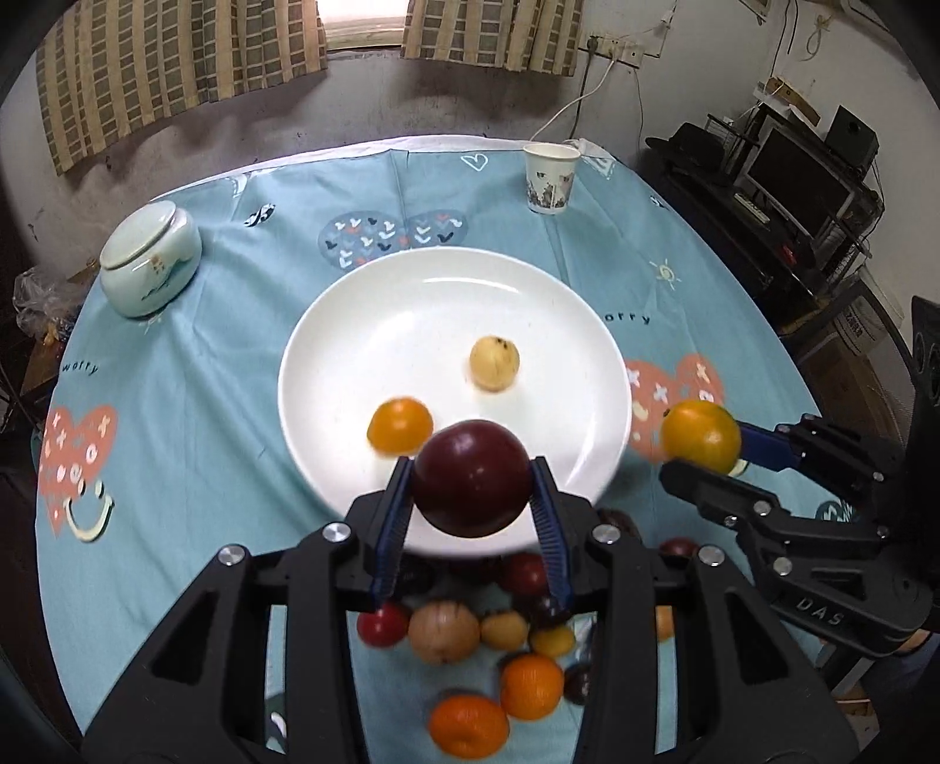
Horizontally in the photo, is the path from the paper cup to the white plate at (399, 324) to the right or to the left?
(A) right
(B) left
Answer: (B) left
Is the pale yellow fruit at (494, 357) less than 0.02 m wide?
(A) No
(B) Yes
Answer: (A) No
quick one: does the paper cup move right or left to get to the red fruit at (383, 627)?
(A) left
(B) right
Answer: (A) left
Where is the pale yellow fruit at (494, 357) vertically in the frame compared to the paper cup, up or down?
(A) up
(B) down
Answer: (B) down
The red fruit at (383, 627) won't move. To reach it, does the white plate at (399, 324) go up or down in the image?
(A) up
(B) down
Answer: (B) down
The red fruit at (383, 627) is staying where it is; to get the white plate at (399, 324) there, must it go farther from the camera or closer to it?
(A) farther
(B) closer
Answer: (B) closer
